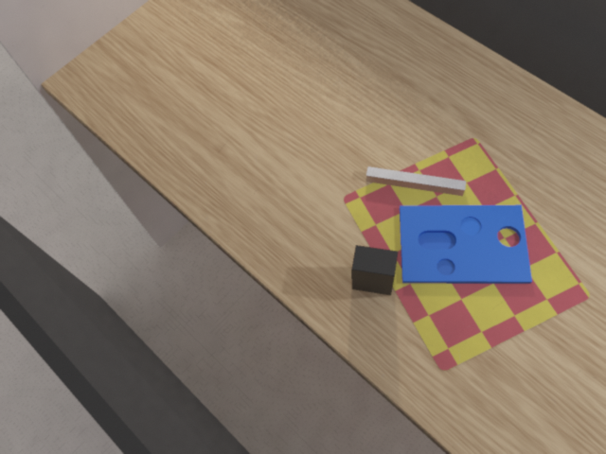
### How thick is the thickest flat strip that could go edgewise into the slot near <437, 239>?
3.3 centimetres.

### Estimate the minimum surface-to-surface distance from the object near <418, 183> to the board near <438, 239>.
2.2 centimetres.

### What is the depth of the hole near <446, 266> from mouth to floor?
0.5 centimetres.

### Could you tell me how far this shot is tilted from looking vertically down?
25 deg.

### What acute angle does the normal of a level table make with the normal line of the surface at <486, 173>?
0 deg.

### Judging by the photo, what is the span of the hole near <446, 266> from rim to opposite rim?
2.8 centimetres.

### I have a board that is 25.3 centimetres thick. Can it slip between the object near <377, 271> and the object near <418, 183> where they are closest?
No.

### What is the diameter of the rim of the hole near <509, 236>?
3.7 centimetres.

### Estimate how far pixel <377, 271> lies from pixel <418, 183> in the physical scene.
21.0 centimetres.

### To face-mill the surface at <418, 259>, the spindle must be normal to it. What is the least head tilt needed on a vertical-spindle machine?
0 deg.

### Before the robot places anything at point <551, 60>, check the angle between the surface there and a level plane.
90 deg.

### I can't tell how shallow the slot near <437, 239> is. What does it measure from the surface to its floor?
0.9 centimetres.

